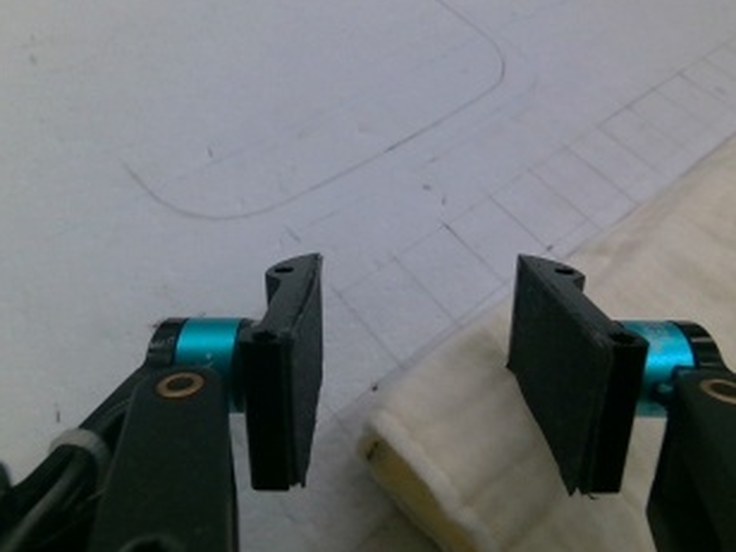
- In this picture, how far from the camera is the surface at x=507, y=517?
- 8.6 centimeters
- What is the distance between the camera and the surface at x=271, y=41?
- 18.5 centimeters
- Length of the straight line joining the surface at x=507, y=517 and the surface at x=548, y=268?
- 4.3 centimeters
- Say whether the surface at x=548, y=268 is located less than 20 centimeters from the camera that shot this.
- yes
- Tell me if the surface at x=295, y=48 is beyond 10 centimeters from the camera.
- yes
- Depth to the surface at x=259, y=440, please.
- 7.4 centimeters
